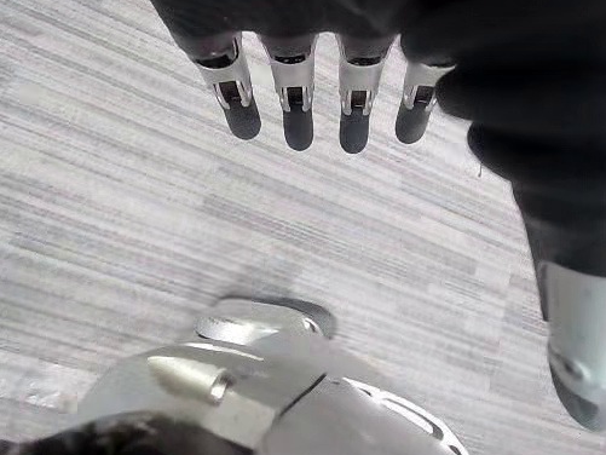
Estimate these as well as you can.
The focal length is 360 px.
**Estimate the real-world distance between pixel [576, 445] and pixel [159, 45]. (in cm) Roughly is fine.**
105 cm.

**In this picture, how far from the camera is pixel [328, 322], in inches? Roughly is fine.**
24 in.

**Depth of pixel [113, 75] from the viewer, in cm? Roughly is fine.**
58 cm.

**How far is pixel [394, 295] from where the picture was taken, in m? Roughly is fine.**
0.63 m.

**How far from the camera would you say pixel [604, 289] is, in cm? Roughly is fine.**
6 cm.

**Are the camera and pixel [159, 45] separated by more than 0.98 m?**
No.

